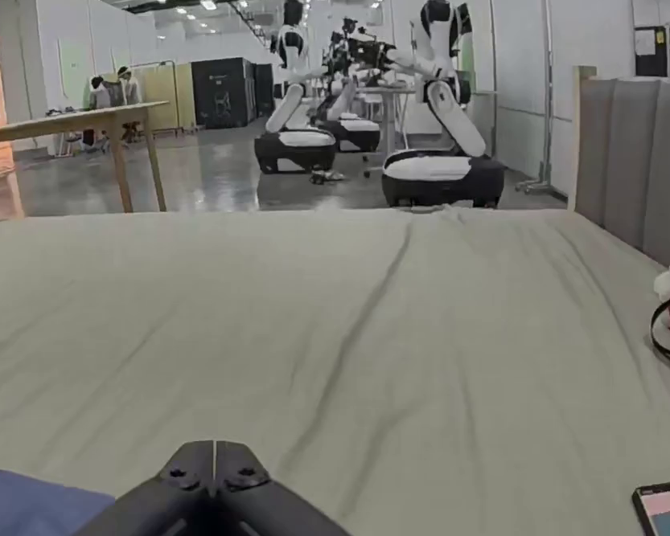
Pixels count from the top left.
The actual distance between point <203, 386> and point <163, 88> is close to 813.4 cm.
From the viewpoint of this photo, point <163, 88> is 731.8 cm away.
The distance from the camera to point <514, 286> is 71.9 cm.
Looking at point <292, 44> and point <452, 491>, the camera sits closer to point <452, 491>.
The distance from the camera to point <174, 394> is 44.8 cm.
